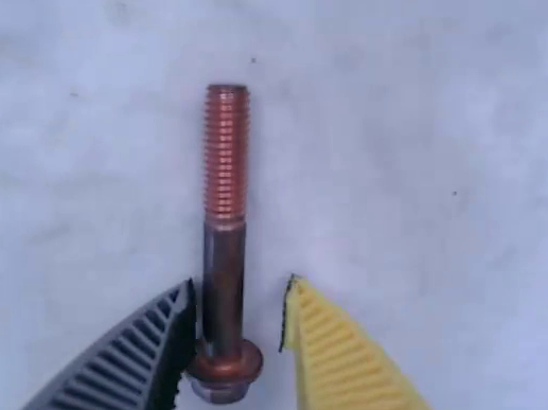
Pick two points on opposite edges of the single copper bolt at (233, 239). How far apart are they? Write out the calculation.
True span ≈ 7.8 cm
Edges: (222, 403), (244, 86)
Span in the image = √((244 − 222)² + (403 − 86)²) = 318 px
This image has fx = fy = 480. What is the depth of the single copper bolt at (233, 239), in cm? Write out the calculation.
Distance from the camera = focal length × true span / span in the image = 480 × 7.8 / 318 = 11.8 cm
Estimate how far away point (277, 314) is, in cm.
13.1
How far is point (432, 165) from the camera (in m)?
0.120
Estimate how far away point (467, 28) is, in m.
0.108
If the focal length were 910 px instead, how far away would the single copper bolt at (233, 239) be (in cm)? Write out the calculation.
Distance from the camera = focal length × true span / span in the image = 910 × 7.8 / 318 = 22.3 cm
